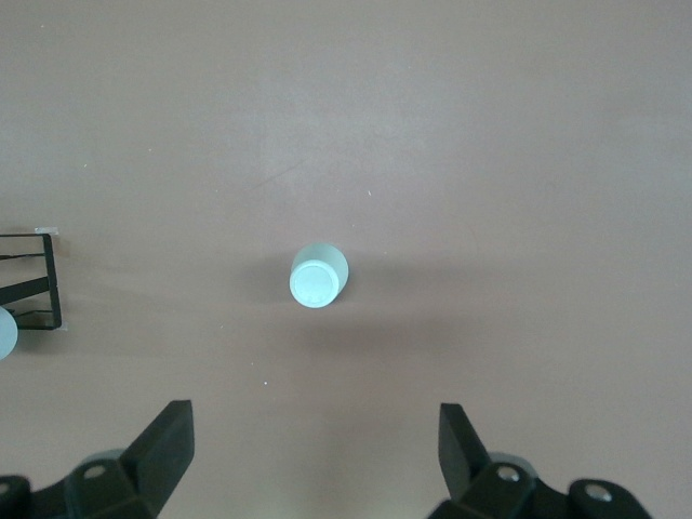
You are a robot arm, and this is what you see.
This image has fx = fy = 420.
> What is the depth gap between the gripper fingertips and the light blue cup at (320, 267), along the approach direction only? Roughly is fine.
approximately 0.31 m
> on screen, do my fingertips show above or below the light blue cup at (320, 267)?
below
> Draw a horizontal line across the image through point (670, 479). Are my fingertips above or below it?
above
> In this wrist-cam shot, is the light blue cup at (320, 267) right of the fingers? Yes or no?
no
